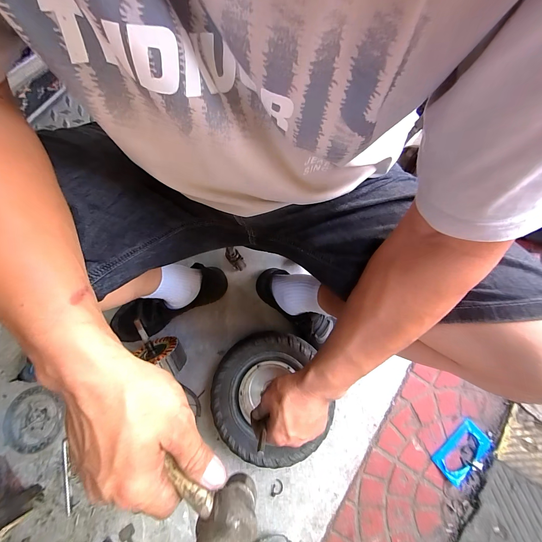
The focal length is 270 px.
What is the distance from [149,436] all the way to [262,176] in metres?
0.229

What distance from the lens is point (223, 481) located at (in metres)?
0.218

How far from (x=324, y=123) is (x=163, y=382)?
0.770ft

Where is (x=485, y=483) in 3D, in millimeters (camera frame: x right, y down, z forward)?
(477, 470, 590)

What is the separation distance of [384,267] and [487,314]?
109 millimetres

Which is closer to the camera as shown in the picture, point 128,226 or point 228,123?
point 228,123

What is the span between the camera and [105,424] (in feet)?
0.606

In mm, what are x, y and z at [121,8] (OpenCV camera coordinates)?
(-79, -138, 140)

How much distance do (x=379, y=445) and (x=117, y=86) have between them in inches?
29.38

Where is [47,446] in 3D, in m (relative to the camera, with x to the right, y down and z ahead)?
(-0.497, 0.390, 0.592)

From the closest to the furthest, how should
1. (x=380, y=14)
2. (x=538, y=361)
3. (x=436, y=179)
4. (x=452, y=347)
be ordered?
(x=380, y=14) < (x=436, y=179) < (x=538, y=361) < (x=452, y=347)

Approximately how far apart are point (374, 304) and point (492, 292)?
0.116 meters

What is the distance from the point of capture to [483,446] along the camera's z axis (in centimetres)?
61.0

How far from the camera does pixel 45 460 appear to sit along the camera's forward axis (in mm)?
586

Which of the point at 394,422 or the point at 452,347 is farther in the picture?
the point at 394,422

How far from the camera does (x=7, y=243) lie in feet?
0.609

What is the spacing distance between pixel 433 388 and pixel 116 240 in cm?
72.0

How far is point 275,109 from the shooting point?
19.2 cm

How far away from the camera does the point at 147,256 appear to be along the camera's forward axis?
35.1cm

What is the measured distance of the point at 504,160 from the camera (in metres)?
0.163

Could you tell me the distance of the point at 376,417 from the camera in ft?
1.982

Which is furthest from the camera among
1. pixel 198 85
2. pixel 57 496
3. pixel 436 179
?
pixel 57 496

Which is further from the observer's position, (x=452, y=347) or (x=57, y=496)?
(x=57, y=496)
